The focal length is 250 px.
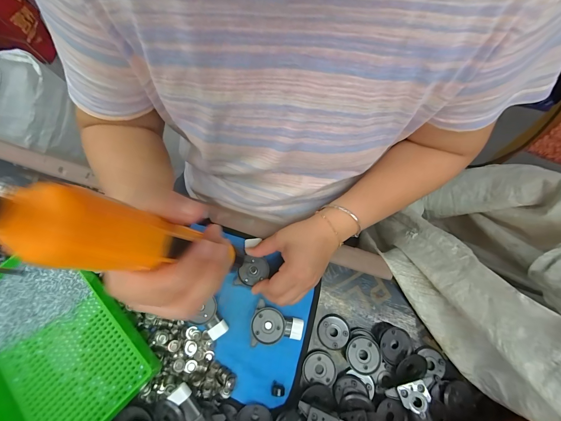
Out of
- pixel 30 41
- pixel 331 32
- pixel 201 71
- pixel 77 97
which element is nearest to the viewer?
pixel 331 32

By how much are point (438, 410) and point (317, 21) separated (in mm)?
431

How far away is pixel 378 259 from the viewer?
0.358 metres

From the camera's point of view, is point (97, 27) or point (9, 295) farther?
point (9, 295)

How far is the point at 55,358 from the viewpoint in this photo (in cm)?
31.0

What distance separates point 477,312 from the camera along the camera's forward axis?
28.1cm

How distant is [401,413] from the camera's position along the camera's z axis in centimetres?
31.1

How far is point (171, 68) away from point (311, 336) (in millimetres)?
344

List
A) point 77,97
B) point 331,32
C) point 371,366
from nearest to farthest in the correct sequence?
1. point 331,32
2. point 77,97
3. point 371,366

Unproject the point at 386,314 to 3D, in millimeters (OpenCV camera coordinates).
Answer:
(146, 143, 348)

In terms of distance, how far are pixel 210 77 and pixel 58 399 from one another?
1.297ft

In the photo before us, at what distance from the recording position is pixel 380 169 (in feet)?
1.083

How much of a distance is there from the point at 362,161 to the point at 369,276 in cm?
16.4

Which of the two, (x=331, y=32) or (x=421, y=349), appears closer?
(x=331, y=32)

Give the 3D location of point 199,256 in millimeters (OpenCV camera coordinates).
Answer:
(-48, 28, 152)

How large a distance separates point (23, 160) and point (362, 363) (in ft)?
1.929

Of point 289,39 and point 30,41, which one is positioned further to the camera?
point 30,41

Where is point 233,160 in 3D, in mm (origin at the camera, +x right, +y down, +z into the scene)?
(-56, -59, 300)

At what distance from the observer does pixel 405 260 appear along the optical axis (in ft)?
1.224

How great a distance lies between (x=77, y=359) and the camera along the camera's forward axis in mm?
309

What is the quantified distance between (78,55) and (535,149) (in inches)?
36.09

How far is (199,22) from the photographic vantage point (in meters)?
0.193

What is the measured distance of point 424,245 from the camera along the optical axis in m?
0.378
